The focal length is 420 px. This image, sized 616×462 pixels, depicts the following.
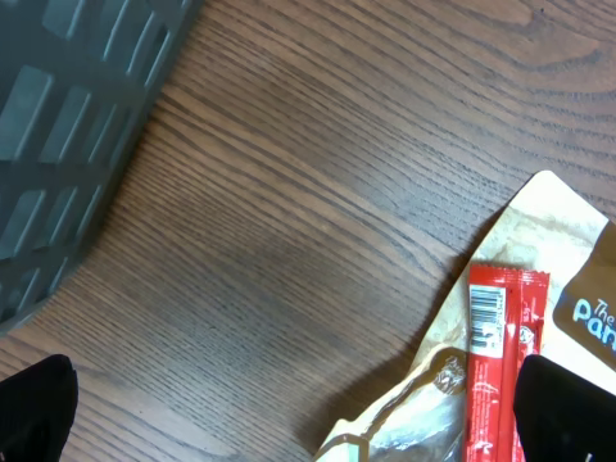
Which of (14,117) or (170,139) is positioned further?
(170,139)

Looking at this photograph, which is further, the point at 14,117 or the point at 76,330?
the point at 76,330

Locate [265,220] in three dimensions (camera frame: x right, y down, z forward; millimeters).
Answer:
(-23, -6, 225)

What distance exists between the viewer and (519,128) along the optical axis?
21.7cm

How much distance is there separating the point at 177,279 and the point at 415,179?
140 mm

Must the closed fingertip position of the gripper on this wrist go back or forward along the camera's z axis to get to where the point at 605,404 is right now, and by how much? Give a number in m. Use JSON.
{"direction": "back", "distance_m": 0.024}

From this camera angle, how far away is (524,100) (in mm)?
216

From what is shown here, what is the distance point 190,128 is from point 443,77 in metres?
0.14

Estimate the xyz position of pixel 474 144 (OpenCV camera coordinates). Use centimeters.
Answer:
(8.6, -4.5, 21.9)

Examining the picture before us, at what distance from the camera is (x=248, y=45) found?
0.22 metres

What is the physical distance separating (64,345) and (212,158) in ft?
0.46

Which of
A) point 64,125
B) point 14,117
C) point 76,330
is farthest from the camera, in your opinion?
point 76,330

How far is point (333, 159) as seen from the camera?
0.727ft

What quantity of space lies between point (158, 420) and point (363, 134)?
0.656 ft

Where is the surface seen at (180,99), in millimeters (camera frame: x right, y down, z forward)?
(-69, -71, 221)

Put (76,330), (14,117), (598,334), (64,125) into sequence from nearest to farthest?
(14,117), (64,125), (598,334), (76,330)

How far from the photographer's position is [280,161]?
22.2 centimetres

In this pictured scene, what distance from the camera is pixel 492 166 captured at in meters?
0.22

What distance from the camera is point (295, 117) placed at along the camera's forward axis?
22.0 centimetres

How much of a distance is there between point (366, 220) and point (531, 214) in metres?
0.08

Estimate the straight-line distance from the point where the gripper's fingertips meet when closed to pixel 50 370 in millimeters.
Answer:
50

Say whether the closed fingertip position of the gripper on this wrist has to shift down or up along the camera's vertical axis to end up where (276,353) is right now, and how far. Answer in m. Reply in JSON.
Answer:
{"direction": "down", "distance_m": 0.034}

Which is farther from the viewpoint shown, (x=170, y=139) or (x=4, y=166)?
(x=170, y=139)

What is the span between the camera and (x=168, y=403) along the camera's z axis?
237mm

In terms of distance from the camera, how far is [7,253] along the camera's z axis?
0.14m

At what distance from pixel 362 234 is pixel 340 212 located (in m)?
0.02

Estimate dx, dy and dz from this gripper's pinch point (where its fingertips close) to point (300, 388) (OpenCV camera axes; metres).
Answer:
(0.001, 0.054, 0.138)
